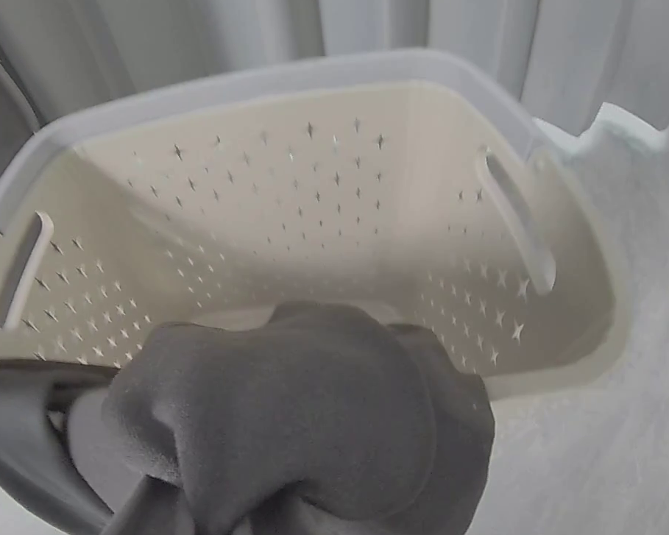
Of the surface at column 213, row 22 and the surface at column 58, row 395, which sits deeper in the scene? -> The surface at column 213, row 22
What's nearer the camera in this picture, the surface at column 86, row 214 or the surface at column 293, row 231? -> The surface at column 86, row 214
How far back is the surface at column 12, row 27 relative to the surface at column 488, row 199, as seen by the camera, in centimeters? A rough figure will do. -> Approximately 11 centimeters
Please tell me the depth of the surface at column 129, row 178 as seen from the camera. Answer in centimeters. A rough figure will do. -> Approximately 33 centimeters
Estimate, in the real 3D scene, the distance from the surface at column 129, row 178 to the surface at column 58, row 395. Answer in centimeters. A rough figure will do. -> Approximately 25 centimeters
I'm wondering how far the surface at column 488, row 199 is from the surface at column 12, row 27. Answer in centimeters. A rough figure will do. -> Approximately 71 centimeters
